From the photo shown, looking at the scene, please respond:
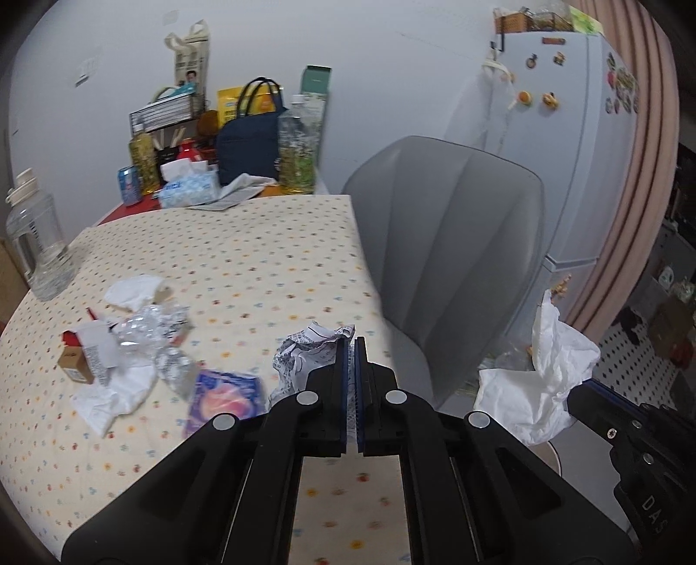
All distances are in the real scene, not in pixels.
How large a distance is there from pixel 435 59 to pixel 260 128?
0.766 metres

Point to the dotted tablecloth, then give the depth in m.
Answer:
[244, 261], 0.353 m

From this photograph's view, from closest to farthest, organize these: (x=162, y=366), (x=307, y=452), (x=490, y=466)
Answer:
(x=490, y=466), (x=307, y=452), (x=162, y=366)

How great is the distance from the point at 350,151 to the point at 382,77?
32.8 centimetres

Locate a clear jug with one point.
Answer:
(37, 248)

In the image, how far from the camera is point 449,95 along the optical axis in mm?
844

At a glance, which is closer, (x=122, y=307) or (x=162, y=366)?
(x=162, y=366)

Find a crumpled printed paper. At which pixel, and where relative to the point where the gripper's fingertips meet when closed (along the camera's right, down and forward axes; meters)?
(300,357), offset (-0.022, 0.003, -0.006)

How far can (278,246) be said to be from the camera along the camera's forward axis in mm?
388

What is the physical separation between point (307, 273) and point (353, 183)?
357 millimetres

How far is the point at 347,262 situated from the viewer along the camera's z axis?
1.198ft

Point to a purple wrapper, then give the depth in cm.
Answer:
(226, 398), 17.5 cm

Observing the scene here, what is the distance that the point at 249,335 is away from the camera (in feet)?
0.817

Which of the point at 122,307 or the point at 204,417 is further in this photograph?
the point at 122,307

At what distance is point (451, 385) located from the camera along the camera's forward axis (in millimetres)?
475

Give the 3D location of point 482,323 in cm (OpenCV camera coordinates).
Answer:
(23.6, 8.0, 42.3)

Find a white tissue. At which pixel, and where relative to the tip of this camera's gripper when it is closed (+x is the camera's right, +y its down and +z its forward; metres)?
(133, 291), offset (-0.263, -0.018, 0.120)

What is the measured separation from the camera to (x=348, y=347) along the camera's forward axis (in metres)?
0.115

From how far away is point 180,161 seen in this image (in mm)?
478

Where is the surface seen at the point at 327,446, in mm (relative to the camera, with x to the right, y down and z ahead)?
(-6, 48, 66)

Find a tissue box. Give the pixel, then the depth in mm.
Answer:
(189, 187), 491 mm

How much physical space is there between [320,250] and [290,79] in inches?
30.24

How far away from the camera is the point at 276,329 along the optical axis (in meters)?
0.259
